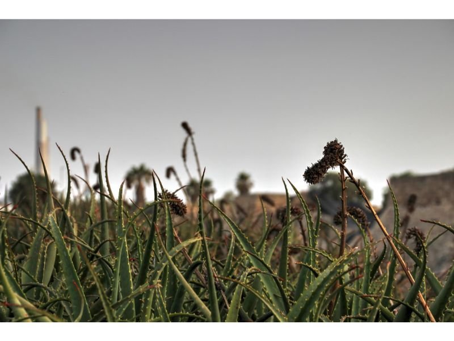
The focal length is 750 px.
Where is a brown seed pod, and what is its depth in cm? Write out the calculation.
Pixel: (174, 203)
Edge pixels: (160, 192), (185, 214)
Span in the image = √((185 − 160)² + (214 − 192)²) = 33 px
Actual span ≈ 10.9 cm
Distance from the camera = focal length × actual span / span in the image = 750 × 10.9 / 33 = 247.7 cm
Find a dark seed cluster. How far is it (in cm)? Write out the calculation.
Pixel: (325, 162)
Edge pixels: (306, 182), (341, 144)
Span in the image = √((341 − 306)² + (182 − 144)²) = 52 px
Actual span ≈ 15.9 cm
Distance from the camera = focal length × actual span / span in the image = 750 × 15.9 / 52 = 229.3 cm
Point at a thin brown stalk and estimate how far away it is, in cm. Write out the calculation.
Pixel: (389, 241)
Edge pixels: (341, 163), (434, 320)
Span in the image = √((434 − 341)² + (320 − 163)²) = 182 px
Actual span ≈ 55.4 cm
Distance from the camera = focal length × actual span / span in the image = 750 × 55.4 / 182 = 228.3 cm
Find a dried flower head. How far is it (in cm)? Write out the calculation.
Pixel: (354, 215)
Edge pixels: (334, 215), (366, 218)
Span in the image = √((366 − 334)² + (218 − 215)²) = 32 px
Actual span ≈ 11.7 cm
Distance from the camera = focal length × actual span / span in the image = 750 × 11.7 / 32 = 274.2 cm
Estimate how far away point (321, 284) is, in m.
2.08
